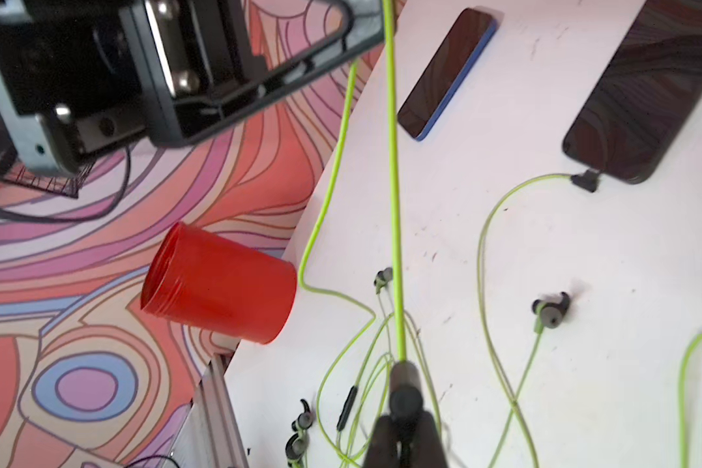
Q: I need the length of the red cup. Use centimeters.
A: 18.1 centimetres
Q: Any idea how far the blue-edged end phone at (472, 31) is from the red cup at (219, 287) in centimeters?
A: 39.7 centimetres
